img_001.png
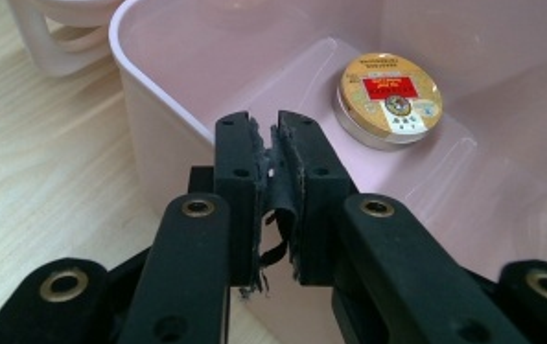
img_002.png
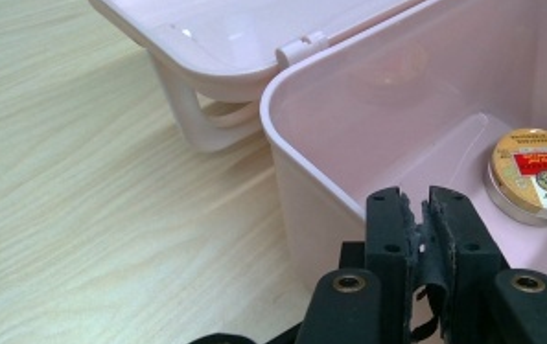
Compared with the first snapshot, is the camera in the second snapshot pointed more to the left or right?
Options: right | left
left
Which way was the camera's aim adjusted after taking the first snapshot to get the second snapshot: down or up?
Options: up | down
up
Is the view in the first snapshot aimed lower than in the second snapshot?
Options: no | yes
yes
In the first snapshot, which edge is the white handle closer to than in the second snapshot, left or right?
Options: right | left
left
